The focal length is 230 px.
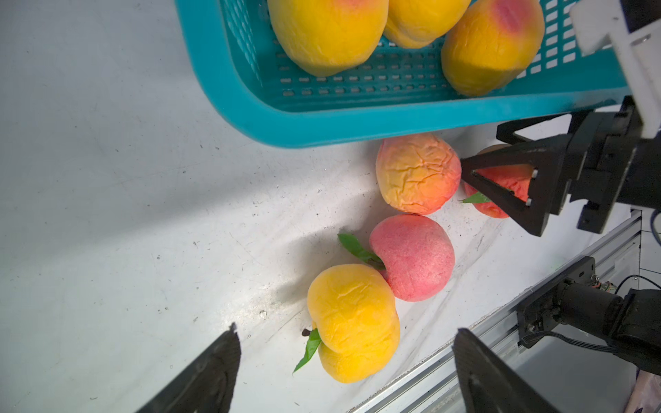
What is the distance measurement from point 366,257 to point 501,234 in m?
0.218

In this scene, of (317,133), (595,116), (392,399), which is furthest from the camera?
(392,399)

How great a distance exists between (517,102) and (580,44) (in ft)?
0.224

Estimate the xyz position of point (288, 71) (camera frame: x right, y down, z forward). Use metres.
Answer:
(-0.032, -0.097, 0.179)

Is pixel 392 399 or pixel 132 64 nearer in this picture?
pixel 132 64

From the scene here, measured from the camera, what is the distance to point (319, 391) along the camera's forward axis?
23.2 cm

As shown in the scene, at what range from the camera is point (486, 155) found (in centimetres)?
18.1

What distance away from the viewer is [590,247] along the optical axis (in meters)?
0.393

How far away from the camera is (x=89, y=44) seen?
5.79 inches

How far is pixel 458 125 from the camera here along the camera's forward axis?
0.129 m

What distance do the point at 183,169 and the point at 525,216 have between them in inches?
9.95

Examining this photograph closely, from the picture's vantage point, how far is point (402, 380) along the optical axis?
271 millimetres

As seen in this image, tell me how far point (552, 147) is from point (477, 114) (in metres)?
0.058

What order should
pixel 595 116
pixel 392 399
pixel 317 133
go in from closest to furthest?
pixel 317 133 < pixel 595 116 < pixel 392 399

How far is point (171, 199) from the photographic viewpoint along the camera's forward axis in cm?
17.1

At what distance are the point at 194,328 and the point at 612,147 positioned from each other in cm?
30.7

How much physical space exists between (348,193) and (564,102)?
0.172 metres

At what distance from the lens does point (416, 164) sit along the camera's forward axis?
16.8 cm

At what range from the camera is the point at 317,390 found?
0.231 m

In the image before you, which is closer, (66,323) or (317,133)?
(317,133)

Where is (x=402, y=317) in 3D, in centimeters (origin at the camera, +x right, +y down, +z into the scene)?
(8.2, 11.7, 25.8)

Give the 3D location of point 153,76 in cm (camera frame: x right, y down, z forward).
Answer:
(-11.7, -8.1, 15.9)
